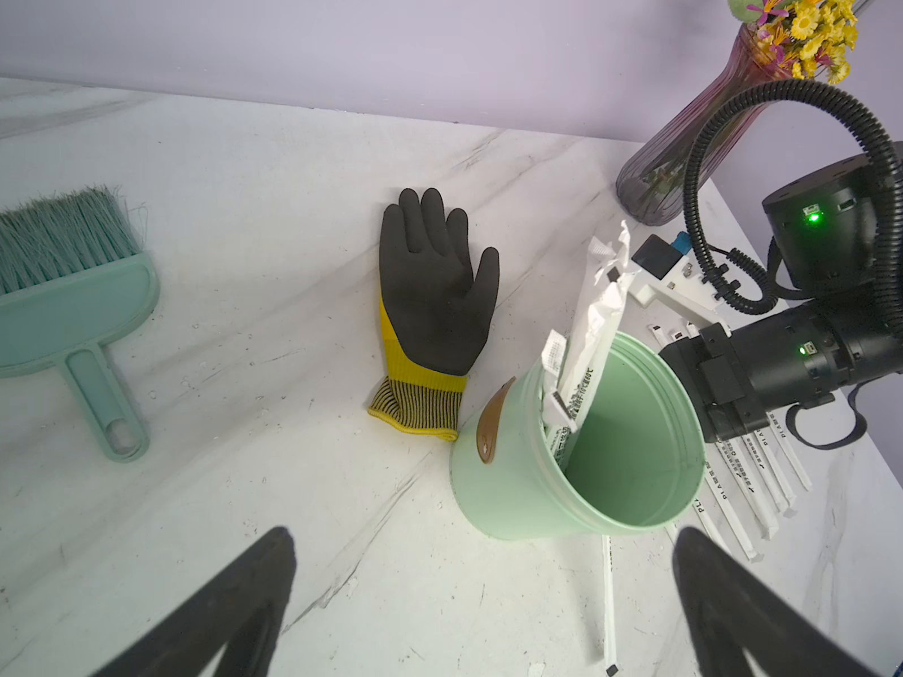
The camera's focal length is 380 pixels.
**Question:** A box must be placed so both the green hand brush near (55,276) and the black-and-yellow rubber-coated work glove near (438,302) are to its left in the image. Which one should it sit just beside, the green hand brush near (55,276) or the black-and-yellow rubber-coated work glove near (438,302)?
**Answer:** The black-and-yellow rubber-coated work glove

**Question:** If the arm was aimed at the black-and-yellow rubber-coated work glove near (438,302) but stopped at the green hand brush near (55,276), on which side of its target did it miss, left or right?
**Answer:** Left

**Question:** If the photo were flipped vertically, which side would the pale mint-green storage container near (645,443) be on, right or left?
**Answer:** Right

